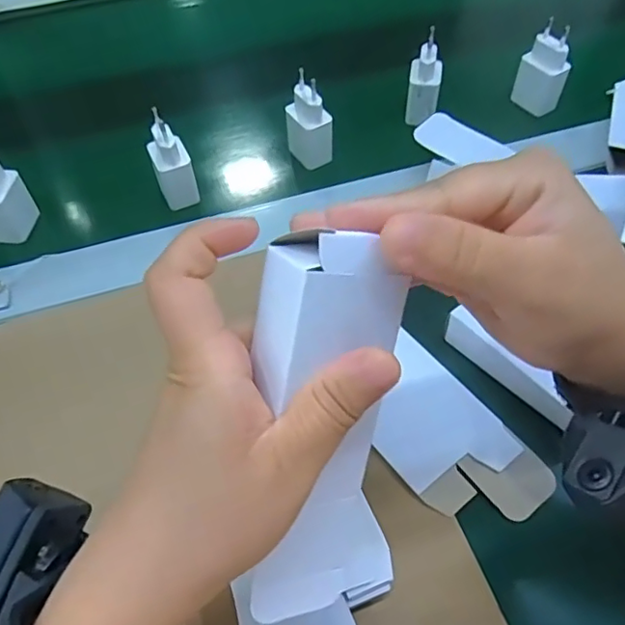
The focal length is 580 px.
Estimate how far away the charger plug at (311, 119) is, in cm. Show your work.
Opposite edges: (301, 67), (310, 170)
Physical span ≈ 8.9 cm
Span in the image = √((310 − 301)² + (170 − 67)²) = 103 px
Depth = focal length × physical span ÷ span in the image = 580 × 8.9 ÷ 103 = 50.1 cm
